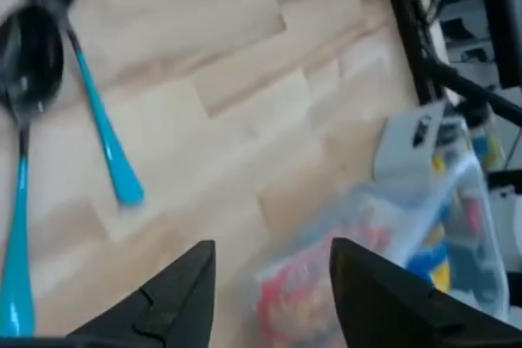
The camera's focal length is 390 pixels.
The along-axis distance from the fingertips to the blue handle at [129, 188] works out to 166mm.
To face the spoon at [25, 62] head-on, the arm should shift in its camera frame up.
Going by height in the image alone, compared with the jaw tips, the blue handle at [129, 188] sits higher.
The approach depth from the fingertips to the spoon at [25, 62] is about 139mm.
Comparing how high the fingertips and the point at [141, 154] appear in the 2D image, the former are lower.
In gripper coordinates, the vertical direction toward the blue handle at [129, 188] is down.
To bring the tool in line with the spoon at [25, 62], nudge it left.
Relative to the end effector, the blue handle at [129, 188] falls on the left.
